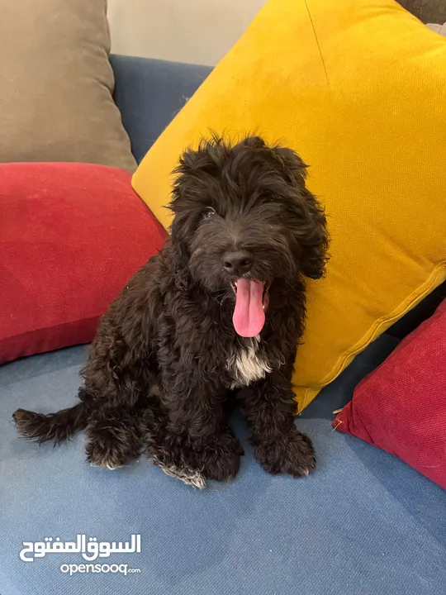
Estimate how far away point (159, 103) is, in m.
0.925
